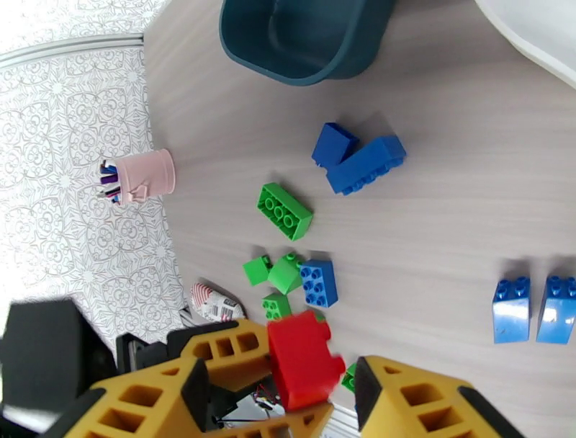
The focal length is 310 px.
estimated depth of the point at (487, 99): 6.5 inches
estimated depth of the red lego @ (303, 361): 3.9 inches
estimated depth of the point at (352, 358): 13.1 inches
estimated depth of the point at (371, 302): 11.6 inches
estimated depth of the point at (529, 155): 6.0 inches
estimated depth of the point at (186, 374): 3.0 inches
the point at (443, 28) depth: 6.6 inches
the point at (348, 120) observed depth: 10.1 inches
